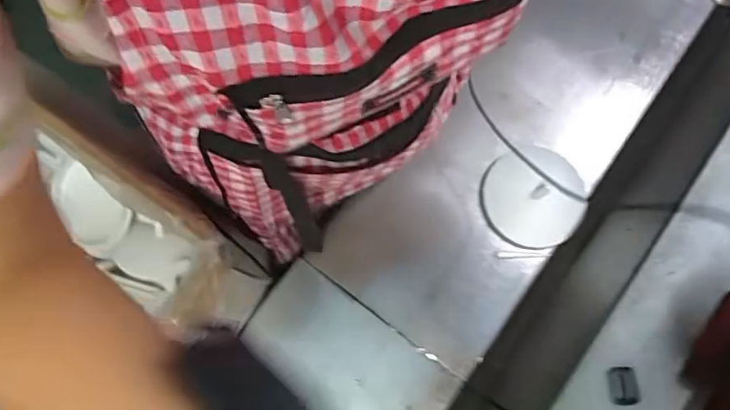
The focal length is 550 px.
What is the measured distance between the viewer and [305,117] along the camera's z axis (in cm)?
31.1

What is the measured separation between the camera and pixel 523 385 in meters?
0.621

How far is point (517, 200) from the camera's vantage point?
67.5 centimetres

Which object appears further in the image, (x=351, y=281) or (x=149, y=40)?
(x=351, y=281)

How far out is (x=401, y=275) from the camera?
682mm

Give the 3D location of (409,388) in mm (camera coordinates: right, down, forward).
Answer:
(50, 210, 639)

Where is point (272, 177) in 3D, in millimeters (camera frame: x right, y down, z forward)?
(-76, -22, 450)

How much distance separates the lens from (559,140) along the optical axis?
2.330 feet

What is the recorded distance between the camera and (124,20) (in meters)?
0.226

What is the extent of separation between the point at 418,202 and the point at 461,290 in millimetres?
121

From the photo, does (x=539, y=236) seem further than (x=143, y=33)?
Yes

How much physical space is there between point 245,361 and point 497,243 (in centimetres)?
49.3

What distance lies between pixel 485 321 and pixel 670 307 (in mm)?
219

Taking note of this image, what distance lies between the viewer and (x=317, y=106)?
0.301 m

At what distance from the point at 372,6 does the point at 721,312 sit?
428mm

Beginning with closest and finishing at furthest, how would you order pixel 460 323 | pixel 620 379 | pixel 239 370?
1. pixel 239 370
2. pixel 620 379
3. pixel 460 323

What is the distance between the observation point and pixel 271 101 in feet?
0.930

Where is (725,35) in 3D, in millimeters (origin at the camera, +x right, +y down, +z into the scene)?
(473, -223, 722)

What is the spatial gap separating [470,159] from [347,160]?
0.912 feet

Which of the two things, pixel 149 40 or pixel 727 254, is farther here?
pixel 727 254

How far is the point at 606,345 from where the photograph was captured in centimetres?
48.5

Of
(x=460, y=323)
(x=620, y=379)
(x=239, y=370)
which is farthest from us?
(x=460, y=323)

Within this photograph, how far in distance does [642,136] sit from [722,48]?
0.492ft
